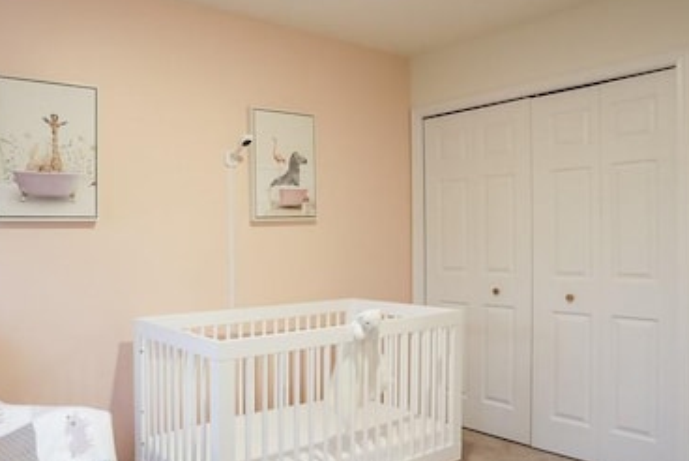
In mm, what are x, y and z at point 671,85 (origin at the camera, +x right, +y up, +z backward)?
(1431, 647, -2852)

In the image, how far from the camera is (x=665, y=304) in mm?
2862

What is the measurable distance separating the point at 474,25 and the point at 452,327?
5.50 feet

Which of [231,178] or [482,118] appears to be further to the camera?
[482,118]

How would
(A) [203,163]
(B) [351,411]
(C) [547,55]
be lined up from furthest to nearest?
(C) [547,55] > (A) [203,163] > (B) [351,411]

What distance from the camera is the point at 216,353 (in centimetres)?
180

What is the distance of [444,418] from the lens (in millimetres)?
2615

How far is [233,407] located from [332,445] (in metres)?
0.55

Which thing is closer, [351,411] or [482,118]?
[351,411]

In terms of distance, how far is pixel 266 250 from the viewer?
2.98m

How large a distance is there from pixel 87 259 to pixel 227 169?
2.74 feet

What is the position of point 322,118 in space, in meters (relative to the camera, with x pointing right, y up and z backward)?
(-0.14, 0.63, -3.27)

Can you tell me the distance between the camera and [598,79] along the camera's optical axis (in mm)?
3043

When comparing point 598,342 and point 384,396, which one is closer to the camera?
point 384,396

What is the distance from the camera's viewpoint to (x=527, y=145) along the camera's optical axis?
3302 mm

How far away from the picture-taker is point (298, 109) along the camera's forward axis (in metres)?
3.14

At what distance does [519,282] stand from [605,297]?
17.1 inches

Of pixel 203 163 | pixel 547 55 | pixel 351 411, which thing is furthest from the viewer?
pixel 547 55

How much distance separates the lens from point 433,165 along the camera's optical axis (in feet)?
12.2

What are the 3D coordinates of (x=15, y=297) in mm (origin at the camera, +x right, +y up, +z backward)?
(-1321, -268, -2089)

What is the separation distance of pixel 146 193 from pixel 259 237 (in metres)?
0.67

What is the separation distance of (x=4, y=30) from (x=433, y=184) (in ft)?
8.35

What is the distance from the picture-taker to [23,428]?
162 cm
